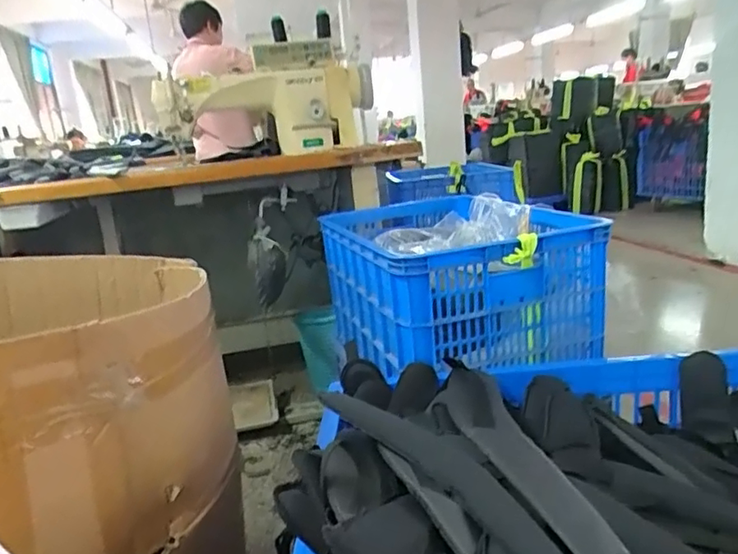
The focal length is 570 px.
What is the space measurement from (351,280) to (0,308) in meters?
0.638

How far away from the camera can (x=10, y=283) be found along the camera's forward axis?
3.254ft

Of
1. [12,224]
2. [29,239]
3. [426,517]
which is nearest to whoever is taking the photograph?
[426,517]

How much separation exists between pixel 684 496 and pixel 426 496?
32.9 centimetres

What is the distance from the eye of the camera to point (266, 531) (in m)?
1.227

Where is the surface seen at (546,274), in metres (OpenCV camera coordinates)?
(0.319, -0.005, 1.025)

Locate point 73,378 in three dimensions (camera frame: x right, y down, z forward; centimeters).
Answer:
(-28.6, 9.8, 55.3)

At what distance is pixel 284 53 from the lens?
160.4 cm

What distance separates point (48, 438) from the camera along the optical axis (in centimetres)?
54.6

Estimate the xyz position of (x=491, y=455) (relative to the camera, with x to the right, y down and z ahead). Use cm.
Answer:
(13.3, 19.5, 62.3)

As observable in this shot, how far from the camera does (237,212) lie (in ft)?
5.258

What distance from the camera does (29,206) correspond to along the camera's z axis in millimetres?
1299

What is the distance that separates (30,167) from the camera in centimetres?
139.6

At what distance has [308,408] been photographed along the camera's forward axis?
1699mm

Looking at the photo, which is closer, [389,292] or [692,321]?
[389,292]

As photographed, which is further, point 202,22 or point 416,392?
point 202,22

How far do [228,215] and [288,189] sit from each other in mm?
209

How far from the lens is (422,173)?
6.602 feet

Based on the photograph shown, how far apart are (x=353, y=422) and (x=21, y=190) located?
3.478 feet

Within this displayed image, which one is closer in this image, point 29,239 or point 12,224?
point 12,224

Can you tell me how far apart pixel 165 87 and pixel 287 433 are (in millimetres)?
967

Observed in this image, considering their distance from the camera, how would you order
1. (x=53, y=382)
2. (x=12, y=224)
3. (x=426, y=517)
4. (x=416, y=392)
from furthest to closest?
1. (x=12, y=224)
2. (x=416, y=392)
3. (x=53, y=382)
4. (x=426, y=517)

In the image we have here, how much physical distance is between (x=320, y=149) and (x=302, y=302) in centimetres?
50.6
